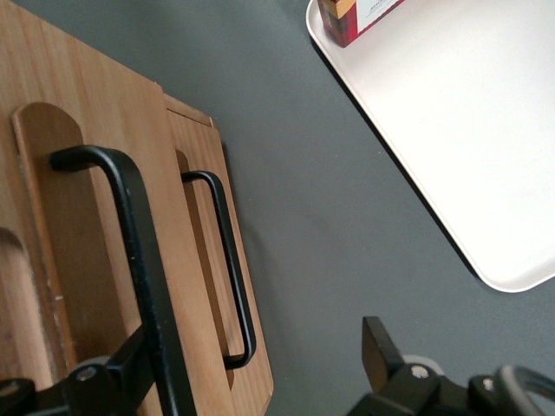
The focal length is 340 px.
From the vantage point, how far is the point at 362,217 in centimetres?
37.9

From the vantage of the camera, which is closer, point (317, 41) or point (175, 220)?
point (175, 220)

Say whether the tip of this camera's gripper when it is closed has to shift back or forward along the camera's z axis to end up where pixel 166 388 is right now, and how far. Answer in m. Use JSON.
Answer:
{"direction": "back", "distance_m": 0.038}

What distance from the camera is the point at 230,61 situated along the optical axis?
1.305 feet

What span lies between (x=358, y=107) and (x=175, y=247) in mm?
256

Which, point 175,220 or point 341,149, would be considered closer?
point 175,220

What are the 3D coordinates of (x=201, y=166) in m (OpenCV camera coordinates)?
(-0.079, -0.041, 0.329)

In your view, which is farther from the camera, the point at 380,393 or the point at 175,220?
the point at 175,220

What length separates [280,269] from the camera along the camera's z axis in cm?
40.5

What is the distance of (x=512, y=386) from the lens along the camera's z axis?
8.7 centimetres

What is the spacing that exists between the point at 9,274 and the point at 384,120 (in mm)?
342

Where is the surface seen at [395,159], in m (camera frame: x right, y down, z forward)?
(0.125, -0.054, 0.366)

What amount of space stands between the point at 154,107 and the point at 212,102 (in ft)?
0.60

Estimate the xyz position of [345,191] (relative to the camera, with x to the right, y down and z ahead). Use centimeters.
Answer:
(7.3, -2.0, 38.1)

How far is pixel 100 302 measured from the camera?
150 mm

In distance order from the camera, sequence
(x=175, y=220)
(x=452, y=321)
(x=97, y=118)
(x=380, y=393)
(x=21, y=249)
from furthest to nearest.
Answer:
(x=452, y=321) > (x=175, y=220) > (x=97, y=118) > (x=21, y=249) > (x=380, y=393)

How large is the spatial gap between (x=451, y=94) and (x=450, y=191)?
0.336 feet

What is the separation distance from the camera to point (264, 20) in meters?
0.39

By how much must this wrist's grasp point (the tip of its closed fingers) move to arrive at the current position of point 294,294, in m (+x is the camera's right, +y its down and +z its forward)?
(0.025, 0.051, 0.249)

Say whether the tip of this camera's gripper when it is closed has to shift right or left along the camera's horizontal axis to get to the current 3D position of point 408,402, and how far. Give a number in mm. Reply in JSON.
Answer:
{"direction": "right", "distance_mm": 40}

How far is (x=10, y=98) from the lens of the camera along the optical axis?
13.7cm

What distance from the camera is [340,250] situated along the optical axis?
38.8 centimetres

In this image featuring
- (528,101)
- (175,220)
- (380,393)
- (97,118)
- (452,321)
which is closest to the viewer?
(380,393)

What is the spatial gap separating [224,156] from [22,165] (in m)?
0.28

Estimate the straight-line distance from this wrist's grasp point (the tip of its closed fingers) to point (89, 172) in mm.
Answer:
111

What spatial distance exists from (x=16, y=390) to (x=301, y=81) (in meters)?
0.36

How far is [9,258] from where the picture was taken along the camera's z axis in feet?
0.41
